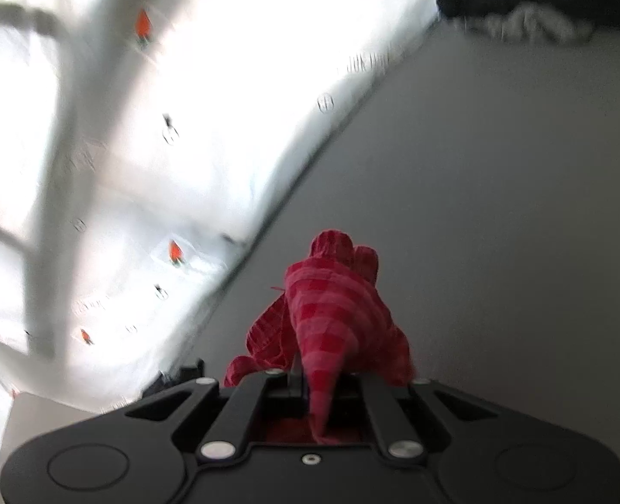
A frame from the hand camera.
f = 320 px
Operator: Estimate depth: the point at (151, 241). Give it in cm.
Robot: 67 cm
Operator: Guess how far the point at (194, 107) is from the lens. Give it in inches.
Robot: 21 in
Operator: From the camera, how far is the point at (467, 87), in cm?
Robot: 35 cm
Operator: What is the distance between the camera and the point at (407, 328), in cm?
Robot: 29 cm
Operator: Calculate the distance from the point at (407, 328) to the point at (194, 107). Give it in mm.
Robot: 521 mm
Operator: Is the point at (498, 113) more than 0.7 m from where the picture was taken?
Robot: no
